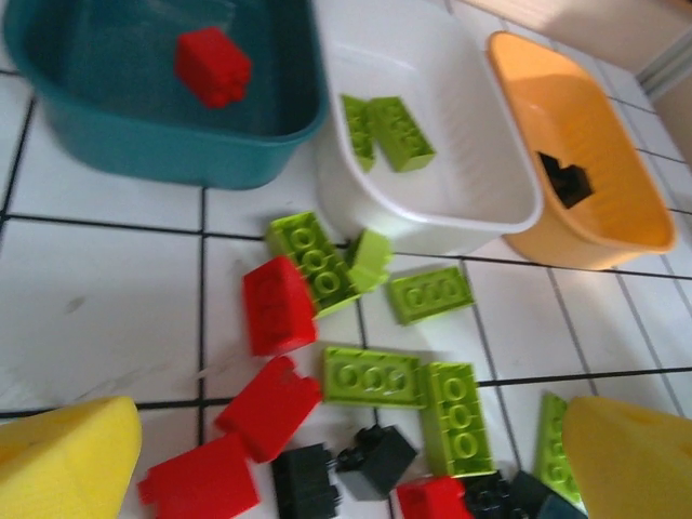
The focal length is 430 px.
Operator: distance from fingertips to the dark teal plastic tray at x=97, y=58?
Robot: 0.304 m
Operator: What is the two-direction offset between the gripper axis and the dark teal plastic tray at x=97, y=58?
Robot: 0.168 m left, 0.068 m up
